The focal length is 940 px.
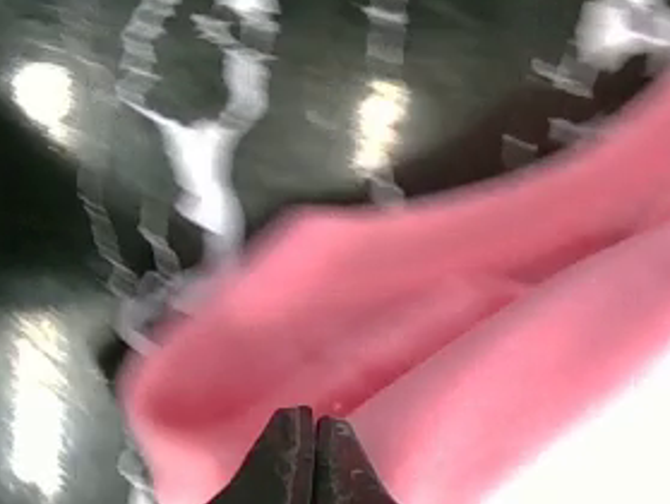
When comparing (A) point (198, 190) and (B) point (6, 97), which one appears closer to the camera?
(B) point (6, 97)

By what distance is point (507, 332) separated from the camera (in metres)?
0.181

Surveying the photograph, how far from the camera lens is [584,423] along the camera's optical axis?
0.597ft

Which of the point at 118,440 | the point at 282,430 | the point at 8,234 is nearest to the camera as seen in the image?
the point at 282,430

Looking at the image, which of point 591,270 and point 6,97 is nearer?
point 6,97

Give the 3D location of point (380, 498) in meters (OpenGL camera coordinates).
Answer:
(0.005, -0.028, -0.106)

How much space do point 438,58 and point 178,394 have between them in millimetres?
83

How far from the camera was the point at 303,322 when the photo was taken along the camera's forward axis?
18.5 cm

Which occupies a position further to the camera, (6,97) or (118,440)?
(118,440)

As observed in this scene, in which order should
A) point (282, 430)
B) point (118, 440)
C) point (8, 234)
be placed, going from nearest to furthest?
point (282, 430), point (8, 234), point (118, 440)

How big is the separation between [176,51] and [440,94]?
56mm

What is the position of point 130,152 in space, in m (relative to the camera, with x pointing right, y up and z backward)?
(-0.036, 0.017, -0.165)

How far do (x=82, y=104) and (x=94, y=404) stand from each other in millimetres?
57

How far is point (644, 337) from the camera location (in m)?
0.183

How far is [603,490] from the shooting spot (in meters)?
0.201

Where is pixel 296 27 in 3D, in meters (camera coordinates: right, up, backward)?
(-0.007, 0.040, -0.172)

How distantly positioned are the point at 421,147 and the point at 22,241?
0.263 feet

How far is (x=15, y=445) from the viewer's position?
0.172 m

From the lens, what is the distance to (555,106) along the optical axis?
205mm

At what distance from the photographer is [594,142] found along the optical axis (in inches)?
8.36

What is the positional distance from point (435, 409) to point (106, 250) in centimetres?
6.6

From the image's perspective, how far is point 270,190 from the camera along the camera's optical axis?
0.590ft

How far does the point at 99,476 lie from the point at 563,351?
9.4 centimetres
